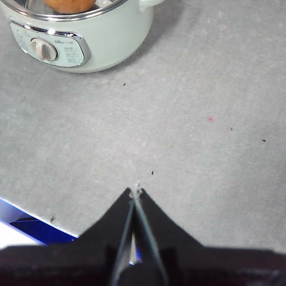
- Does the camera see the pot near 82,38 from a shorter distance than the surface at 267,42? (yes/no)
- Yes.
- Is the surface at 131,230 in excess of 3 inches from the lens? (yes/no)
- Yes.
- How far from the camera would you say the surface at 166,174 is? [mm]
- 417 millimeters.
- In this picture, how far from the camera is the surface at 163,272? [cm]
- 7.1 centimeters.
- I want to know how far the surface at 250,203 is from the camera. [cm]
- 40.1 centimeters.
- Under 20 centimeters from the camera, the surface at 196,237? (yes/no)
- No.
